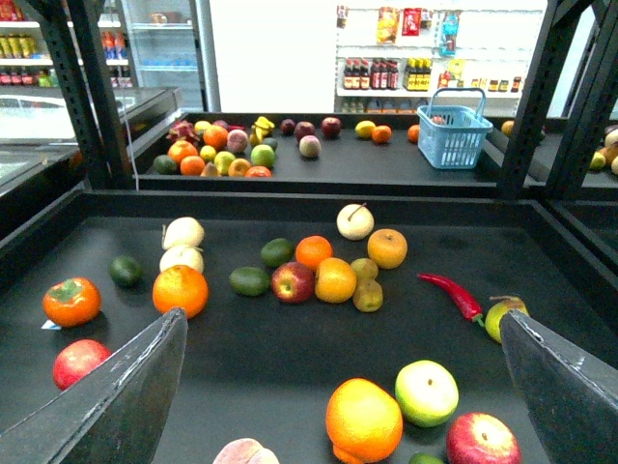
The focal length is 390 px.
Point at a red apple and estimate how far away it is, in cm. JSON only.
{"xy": [293, 282], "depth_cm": 70.9}
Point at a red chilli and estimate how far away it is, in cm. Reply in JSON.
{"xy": [462, 297], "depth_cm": 71.5}
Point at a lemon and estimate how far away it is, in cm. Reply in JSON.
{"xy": [365, 128], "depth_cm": 158.3}
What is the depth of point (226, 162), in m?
1.229
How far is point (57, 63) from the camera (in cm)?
83.7
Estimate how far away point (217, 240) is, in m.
0.923
